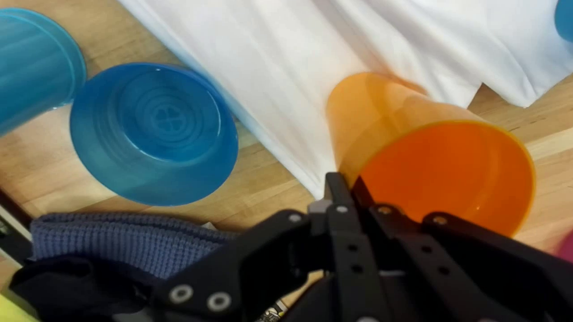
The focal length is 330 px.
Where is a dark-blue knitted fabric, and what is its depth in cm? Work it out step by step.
Location: (156, 243)
Endpoints: (128, 264), (136, 214)
Size in the image = √((136 - 128)² + (264 - 214)²) = 51 px
Actual size ≈ 5.0 cm
Depth = focal length × actual size / size in the image = 330 × 5.0 / 51 = 32.4 cm
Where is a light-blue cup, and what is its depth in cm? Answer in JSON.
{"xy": [42, 65], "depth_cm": 21.2}
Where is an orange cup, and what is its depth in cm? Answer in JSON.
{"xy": [434, 161], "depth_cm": 21.3}
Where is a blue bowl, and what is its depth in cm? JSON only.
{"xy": [154, 130], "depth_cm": 28.2}
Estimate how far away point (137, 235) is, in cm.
30.2
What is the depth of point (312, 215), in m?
0.130
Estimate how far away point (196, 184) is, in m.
0.275
